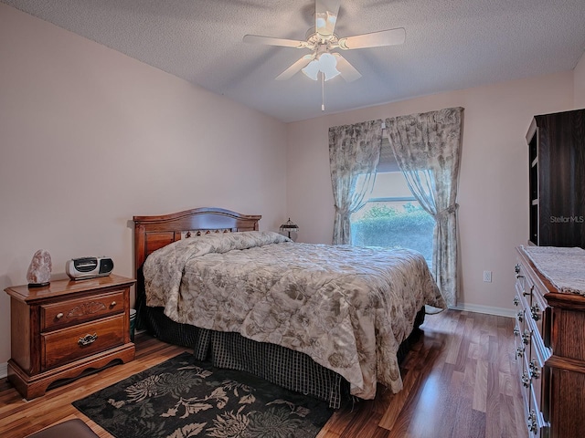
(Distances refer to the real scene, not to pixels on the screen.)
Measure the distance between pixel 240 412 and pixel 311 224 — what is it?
322 cm

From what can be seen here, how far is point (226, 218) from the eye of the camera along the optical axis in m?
3.73

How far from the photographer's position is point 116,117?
273 cm

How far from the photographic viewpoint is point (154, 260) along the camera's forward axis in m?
2.70

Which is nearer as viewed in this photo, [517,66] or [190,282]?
[190,282]

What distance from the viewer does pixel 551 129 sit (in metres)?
2.22

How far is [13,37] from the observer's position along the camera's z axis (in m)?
2.14

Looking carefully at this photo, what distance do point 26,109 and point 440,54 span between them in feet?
11.2

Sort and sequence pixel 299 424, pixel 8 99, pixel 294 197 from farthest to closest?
pixel 294 197 → pixel 8 99 → pixel 299 424

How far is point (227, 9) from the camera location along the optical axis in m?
2.16

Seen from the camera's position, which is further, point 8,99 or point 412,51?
point 412,51

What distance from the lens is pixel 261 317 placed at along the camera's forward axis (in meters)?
1.98

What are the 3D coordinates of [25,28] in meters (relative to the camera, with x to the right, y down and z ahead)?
(-1.95, -1.39, 2.19)

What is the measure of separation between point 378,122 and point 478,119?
115 cm

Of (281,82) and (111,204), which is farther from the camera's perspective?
(281,82)

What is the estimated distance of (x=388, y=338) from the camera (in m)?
1.64

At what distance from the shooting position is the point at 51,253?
231 cm

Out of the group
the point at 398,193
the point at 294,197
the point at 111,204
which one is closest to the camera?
the point at 111,204

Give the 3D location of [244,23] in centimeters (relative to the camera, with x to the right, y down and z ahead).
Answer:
(-37, -151, 232)

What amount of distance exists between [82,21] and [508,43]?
136 inches

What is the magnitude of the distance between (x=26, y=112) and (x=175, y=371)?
85.9 inches

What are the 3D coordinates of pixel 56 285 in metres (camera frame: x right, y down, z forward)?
(-1.66, 0.47, 2.11)

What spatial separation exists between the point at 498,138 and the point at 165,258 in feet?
12.2
